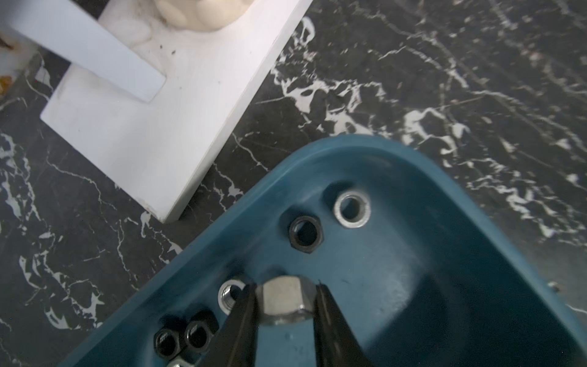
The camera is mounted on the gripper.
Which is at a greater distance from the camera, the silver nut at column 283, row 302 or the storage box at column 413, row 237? the storage box
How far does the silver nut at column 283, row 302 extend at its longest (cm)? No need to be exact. 2 cm
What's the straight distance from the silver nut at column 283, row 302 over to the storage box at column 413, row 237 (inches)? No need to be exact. 4 in
